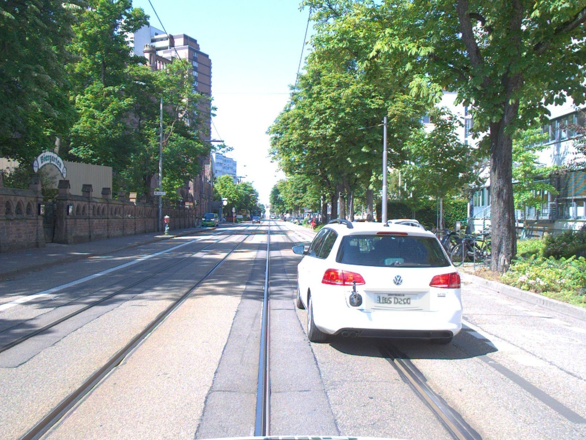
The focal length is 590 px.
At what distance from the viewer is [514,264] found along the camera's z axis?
15.3 m

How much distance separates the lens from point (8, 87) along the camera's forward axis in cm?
2404

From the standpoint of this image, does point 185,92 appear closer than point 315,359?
No

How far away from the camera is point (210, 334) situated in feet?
25.6

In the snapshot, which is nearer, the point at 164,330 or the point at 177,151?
the point at 164,330

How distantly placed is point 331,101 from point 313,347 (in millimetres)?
32842

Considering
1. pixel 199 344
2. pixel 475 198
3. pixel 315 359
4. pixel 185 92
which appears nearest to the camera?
pixel 315 359

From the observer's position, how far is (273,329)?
8213mm

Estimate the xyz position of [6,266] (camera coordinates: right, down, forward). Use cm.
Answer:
(-832, 127, 1697)

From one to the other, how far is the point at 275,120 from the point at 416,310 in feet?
159

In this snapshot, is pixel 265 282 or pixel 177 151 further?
pixel 177 151

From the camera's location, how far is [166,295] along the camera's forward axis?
11.4 meters

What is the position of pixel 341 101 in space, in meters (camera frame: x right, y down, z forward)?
(2.74, -6.44, 33.85)

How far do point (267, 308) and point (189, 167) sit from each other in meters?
48.6

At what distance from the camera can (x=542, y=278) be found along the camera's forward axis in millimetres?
13029

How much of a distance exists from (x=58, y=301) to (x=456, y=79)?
1208cm

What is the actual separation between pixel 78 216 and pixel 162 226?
22873 mm

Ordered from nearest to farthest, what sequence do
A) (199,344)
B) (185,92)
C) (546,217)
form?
(199,344) → (546,217) → (185,92)

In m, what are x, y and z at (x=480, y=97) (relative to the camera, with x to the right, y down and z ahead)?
(4.97, -3.09, 15.77)

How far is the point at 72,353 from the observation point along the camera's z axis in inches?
262

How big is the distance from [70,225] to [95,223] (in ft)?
12.4

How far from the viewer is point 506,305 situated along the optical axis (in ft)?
36.2

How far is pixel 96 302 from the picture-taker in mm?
10684
